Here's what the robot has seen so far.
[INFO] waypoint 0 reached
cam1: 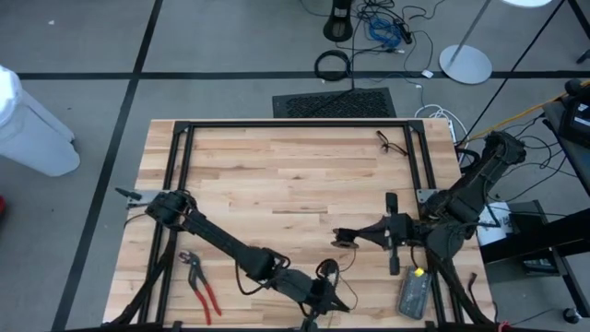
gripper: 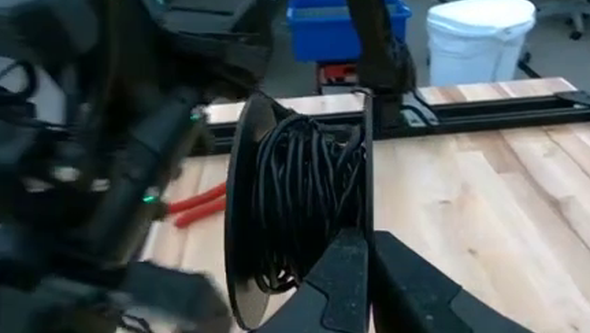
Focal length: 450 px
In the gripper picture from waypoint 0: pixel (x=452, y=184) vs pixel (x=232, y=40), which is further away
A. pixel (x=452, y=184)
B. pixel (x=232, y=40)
A
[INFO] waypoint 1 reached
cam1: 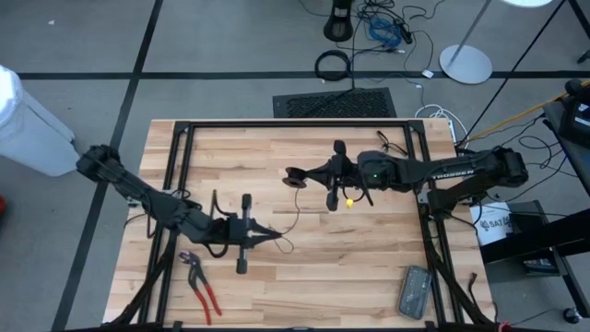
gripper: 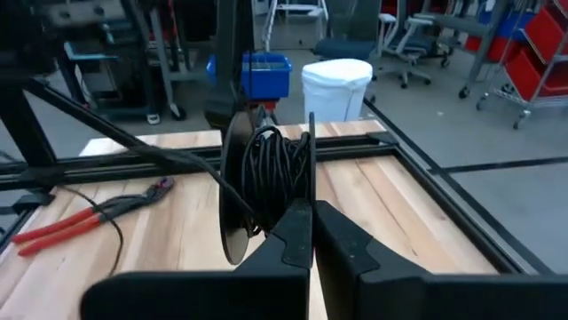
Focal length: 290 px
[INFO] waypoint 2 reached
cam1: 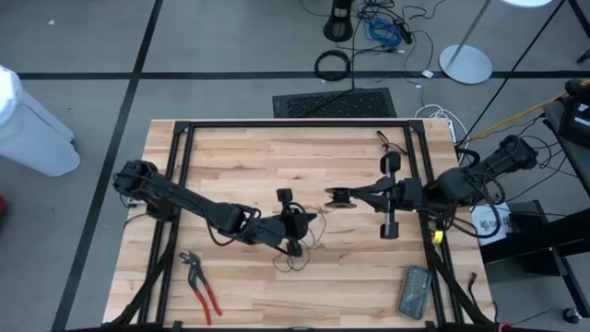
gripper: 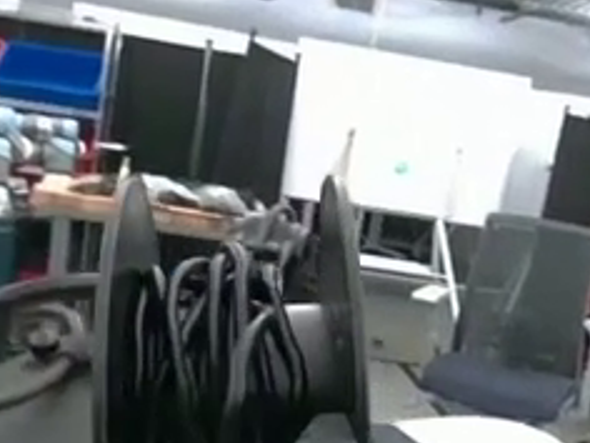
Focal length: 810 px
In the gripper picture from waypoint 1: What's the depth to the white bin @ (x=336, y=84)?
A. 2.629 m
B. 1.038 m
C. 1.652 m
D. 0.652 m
C
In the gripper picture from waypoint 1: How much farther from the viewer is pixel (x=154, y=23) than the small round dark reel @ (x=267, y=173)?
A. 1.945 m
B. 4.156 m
A
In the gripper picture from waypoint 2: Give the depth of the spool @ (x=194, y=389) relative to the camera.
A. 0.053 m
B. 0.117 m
B
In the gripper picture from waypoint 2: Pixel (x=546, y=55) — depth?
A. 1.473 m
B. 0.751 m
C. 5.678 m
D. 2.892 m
C
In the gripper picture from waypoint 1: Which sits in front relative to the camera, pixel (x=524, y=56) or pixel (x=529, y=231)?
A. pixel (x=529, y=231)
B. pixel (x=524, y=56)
A
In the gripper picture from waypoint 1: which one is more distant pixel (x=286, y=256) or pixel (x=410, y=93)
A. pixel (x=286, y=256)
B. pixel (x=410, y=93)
B
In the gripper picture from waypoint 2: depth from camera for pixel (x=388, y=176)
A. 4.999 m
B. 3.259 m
A
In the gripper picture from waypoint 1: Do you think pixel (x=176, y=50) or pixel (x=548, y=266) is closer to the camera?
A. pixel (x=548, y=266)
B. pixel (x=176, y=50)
A
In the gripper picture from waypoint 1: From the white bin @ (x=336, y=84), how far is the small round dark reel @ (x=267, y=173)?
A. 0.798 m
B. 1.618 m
B
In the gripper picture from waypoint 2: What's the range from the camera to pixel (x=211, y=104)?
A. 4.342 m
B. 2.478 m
A
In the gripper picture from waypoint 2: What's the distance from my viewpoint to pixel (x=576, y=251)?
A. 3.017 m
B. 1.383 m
A
